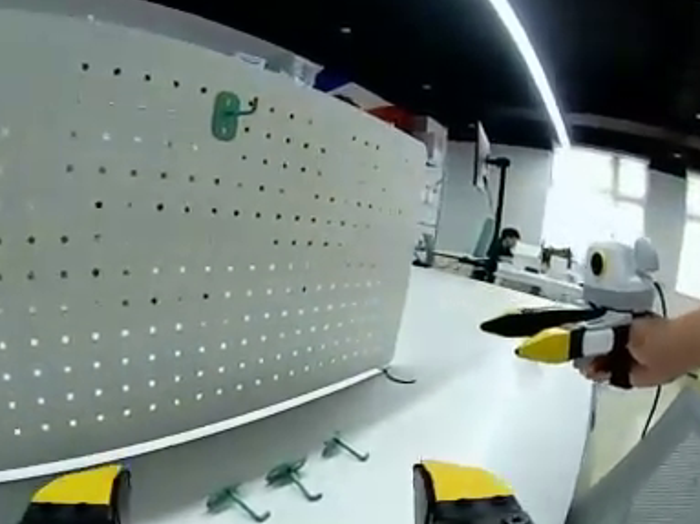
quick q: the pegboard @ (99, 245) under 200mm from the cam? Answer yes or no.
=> no
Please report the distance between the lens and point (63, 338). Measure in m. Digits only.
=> 0.227
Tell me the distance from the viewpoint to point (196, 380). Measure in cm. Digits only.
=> 33.5
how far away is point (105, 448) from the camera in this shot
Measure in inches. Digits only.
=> 10.3
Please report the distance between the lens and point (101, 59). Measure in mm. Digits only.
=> 210
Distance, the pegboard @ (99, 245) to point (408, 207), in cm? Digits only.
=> 44.1
